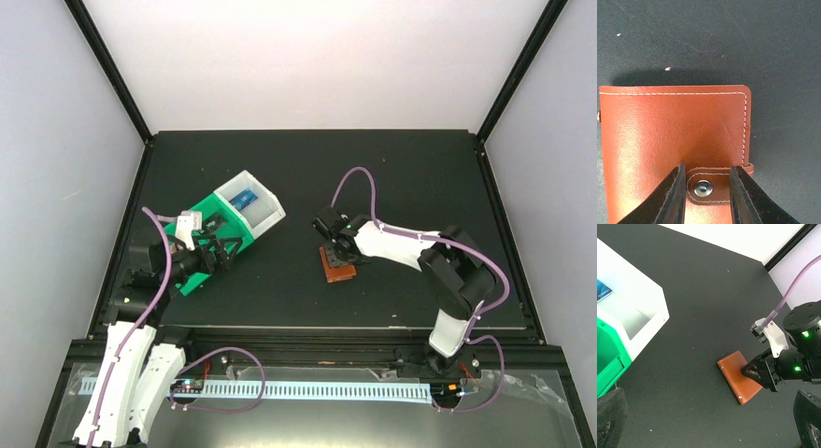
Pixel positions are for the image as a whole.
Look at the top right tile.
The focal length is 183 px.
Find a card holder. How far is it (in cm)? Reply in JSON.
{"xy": [672, 135], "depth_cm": 9.5}
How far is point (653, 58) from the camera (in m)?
0.103
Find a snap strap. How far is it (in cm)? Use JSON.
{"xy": [716, 187], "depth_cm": 9.4}
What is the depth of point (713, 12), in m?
0.102
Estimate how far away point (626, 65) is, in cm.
10.3
